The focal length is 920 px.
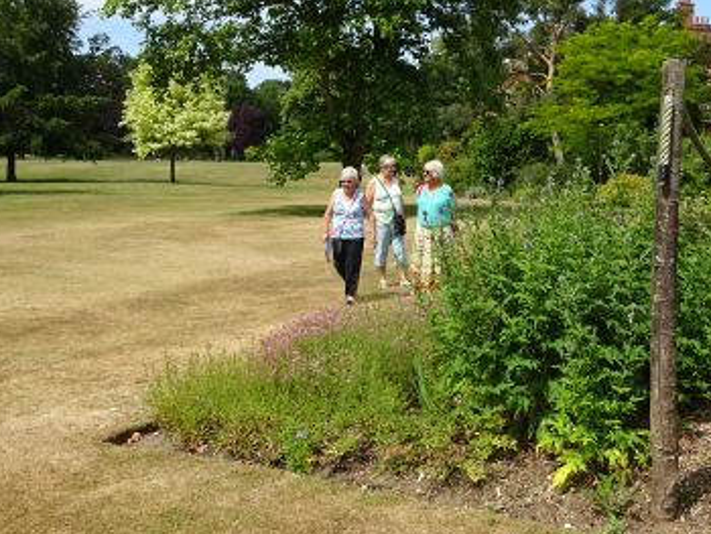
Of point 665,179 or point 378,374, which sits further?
point 378,374

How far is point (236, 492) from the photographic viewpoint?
517cm

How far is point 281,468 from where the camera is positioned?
5538mm

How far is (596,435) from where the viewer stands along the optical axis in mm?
4907

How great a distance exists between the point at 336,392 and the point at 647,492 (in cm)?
207

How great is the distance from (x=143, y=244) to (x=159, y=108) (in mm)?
33703

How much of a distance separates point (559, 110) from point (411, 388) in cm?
2786

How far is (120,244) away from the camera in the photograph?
18708 millimetres

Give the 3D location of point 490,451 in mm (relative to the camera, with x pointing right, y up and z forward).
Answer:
(762, -1036, 5199)

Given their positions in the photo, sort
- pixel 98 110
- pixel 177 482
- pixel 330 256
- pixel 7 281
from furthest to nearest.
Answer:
pixel 98 110
pixel 7 281
pixel 330 256
pixel 177 482

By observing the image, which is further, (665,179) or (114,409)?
(114,409)

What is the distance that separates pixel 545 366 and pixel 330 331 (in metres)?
2.03

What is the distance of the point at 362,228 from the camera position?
10927 millimetres

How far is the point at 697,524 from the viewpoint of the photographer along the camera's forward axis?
4.52m

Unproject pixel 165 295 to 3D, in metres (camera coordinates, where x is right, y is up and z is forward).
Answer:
(-2.45, -0.36, 12.33)

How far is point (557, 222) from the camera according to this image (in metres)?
5.80

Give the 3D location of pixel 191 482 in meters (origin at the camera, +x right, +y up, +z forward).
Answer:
(-0.90, -1.20, 5.36)

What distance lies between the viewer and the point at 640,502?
15.6 ft

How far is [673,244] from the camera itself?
4.50 metres

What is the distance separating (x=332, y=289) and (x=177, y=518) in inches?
311

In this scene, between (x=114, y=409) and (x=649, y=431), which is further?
(x=114, y=409)

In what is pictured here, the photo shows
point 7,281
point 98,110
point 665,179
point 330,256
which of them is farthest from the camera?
point 98,110

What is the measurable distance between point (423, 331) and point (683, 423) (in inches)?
71.4
